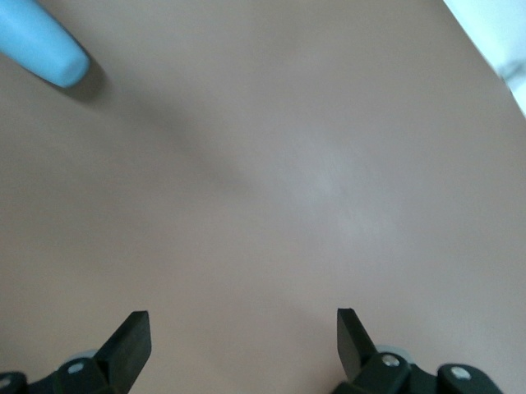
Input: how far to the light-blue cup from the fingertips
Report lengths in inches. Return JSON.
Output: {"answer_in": 16.4}
